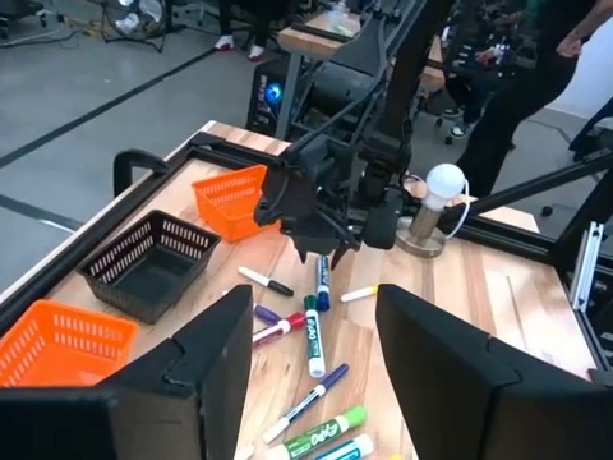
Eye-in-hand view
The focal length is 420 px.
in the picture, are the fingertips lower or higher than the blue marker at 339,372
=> Higher
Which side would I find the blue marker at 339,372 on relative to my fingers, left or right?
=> right
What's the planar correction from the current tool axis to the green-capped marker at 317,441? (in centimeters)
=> right by 2.5; down by 27.6
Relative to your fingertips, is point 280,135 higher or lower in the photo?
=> Higher
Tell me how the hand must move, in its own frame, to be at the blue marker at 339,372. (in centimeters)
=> right by 5.6; down by 26.1; forward by 30.2
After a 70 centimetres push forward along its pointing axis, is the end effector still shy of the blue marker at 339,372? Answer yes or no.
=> No
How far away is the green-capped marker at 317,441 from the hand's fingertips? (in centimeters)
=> 35.2
